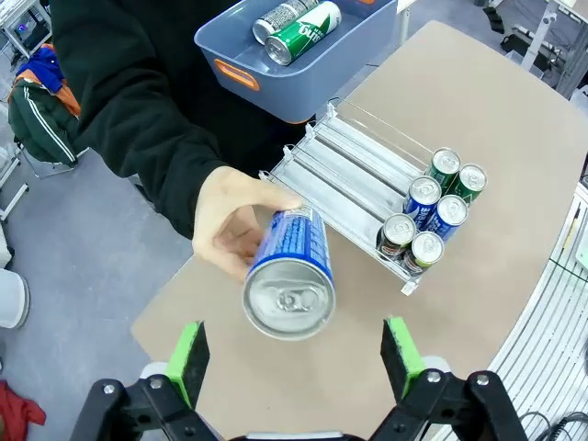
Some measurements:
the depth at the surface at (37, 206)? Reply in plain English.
Its depth is about 191.9 centimetres.
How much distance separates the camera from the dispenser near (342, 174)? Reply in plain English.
The dispenser near (342, 174) sits about 68.0 centimetres away.
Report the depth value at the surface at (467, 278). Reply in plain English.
Its depth is about 57.4 centimetres.
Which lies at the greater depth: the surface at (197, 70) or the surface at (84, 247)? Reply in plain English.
Farther: the surface at (84, 247)
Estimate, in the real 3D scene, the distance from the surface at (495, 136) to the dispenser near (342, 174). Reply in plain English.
Roughly 39.2 centimetres.
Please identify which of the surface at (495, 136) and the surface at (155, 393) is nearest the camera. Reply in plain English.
The surface at (155, 393), by the look of it.
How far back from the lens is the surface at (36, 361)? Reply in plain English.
Somewhere near 149.7 centimetres.
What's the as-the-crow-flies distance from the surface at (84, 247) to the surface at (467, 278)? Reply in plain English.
About 199.9 centimetres apart.
